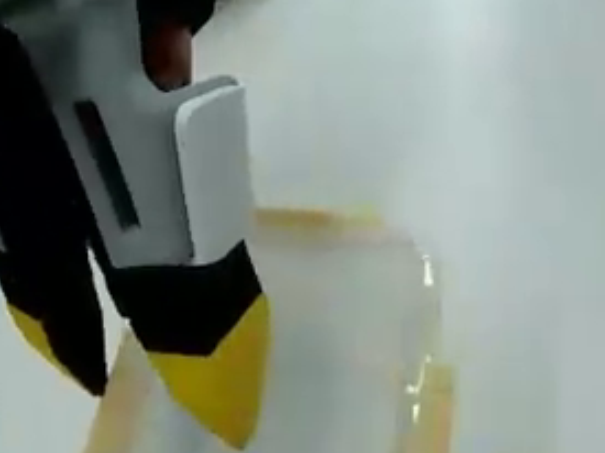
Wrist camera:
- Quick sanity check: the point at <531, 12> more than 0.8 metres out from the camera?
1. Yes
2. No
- 2
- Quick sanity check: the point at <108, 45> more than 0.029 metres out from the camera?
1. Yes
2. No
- 1
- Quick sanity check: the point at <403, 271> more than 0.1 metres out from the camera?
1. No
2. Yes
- 2
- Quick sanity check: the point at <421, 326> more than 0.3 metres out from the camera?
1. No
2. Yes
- 1
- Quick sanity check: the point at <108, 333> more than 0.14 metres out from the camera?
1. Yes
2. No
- 1
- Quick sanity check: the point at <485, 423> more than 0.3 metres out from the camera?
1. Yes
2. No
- 2
